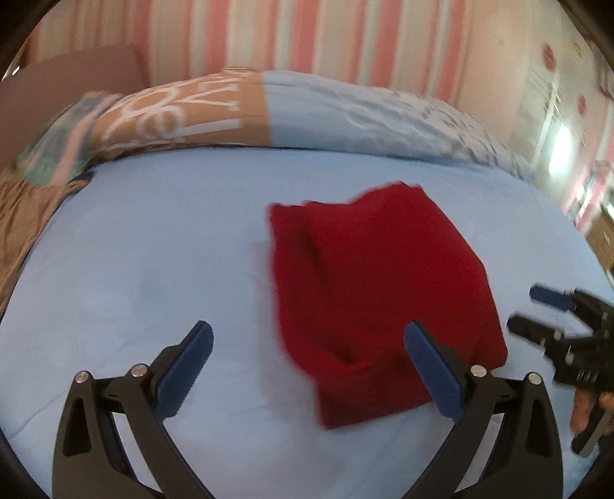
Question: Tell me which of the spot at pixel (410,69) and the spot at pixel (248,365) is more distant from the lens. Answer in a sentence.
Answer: Of the spot at pixel (410,69) and the spot at pixel (248,365), the one with the larger depth is the spot at pixel (410,69).

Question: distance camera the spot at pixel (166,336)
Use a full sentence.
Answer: The distance between the camera and the spot at pixel (166,336) comes out to 19.8 centimeters.

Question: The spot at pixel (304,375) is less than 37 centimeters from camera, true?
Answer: Yes

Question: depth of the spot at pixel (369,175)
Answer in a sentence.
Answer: From the viewpoint of this photo, the spot at pixel (369,175) is 48.2 centimeters away.

